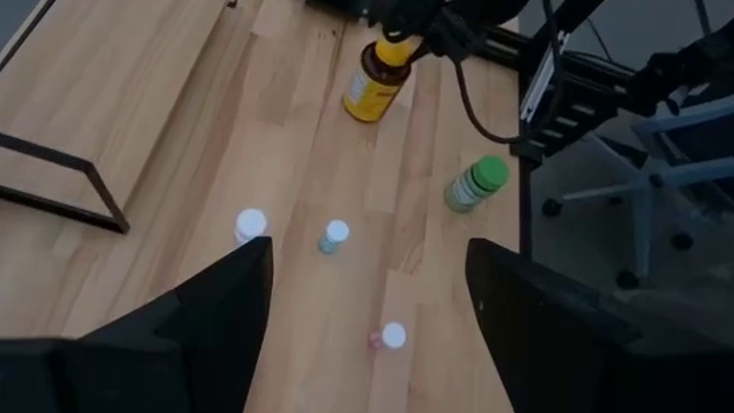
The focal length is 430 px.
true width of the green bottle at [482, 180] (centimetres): 4
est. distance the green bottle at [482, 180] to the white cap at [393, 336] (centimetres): 23
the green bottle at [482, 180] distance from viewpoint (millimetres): 560
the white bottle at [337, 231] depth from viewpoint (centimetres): 51
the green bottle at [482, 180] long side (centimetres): 10
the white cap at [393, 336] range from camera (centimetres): 47
